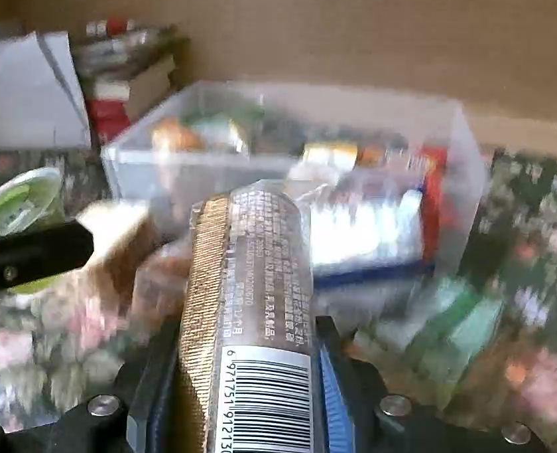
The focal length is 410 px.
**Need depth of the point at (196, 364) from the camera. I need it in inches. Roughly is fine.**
Approximately 4 in.

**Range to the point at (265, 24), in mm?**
That's 397 mm.

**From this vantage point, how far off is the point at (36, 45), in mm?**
It's 337 mm away.

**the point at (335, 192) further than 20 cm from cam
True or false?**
True

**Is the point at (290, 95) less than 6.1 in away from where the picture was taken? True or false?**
False

